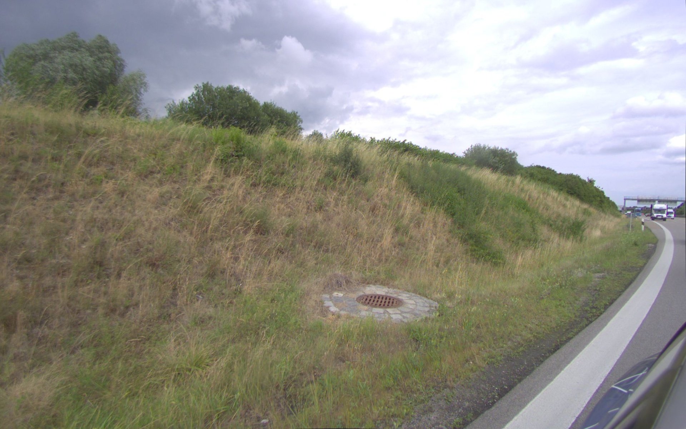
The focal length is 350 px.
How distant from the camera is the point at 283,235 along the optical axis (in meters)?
7.29

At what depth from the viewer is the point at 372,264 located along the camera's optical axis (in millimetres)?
7928

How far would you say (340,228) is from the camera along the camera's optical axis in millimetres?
8840

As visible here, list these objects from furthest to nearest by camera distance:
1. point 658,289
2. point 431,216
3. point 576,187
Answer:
point 576,187 > point 431,216 > point 658,289

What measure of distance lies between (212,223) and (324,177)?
15.5ft

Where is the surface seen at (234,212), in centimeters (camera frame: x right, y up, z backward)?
(-221, -5, -754)

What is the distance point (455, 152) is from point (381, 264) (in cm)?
3386

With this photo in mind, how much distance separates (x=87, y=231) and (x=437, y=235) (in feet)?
30.4

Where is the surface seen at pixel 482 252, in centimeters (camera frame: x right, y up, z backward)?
(459, -130, -1130)

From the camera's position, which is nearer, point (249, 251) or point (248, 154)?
point (249, 251)

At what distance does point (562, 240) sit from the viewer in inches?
678

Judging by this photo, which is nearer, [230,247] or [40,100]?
[230,247]

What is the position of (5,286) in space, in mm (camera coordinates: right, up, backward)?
(-3986, -880, -4251)

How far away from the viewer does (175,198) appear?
7098 millimetres

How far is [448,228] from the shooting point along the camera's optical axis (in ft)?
40.4

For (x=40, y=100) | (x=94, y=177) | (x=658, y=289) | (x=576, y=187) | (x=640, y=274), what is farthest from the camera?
(x=576, y=187)

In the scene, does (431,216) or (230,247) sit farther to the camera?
(431,216)

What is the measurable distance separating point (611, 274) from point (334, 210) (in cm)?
692

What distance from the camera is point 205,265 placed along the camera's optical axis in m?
5.97

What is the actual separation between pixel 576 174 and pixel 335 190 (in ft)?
187

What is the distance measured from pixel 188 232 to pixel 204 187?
1842 millimetres

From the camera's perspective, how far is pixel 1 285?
4.22 meters

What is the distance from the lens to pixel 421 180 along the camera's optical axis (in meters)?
15.5
